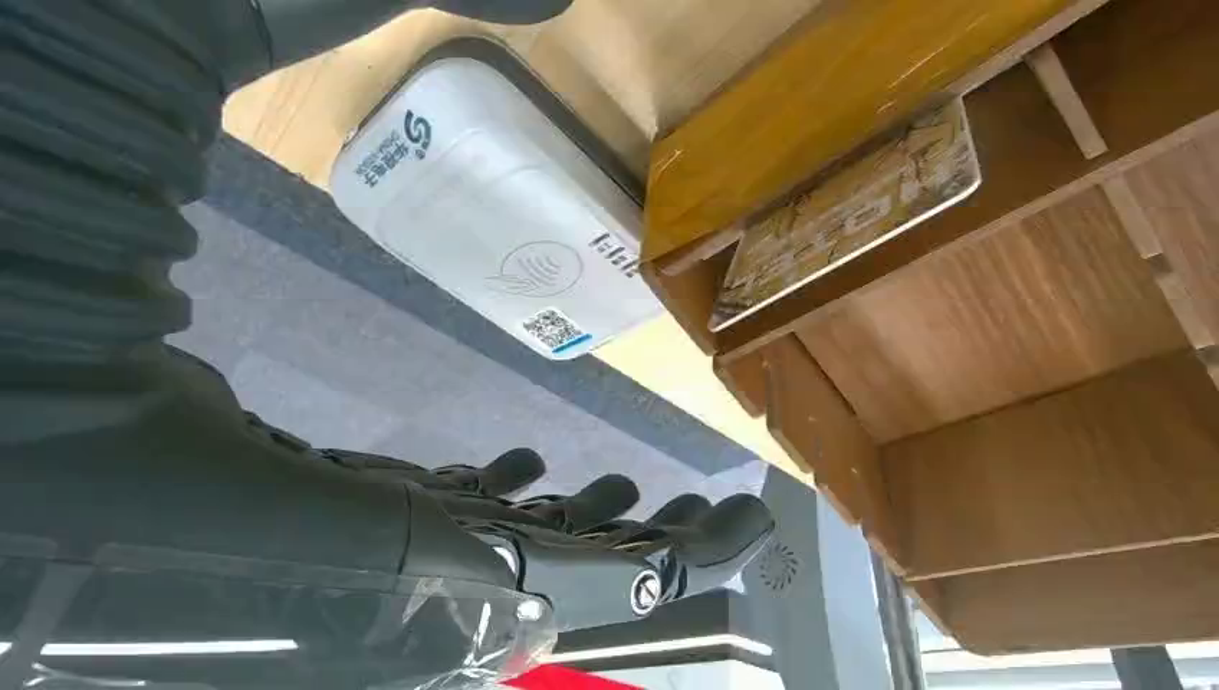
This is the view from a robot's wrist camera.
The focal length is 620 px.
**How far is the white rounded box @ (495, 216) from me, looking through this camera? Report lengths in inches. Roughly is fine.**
roughly 8 in

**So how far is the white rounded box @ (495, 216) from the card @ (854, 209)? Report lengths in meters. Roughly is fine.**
roughly 0.13 m

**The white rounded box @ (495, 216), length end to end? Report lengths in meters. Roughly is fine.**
roughly 0.12 m

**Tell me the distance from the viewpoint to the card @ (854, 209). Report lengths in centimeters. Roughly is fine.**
roughly 12 cm

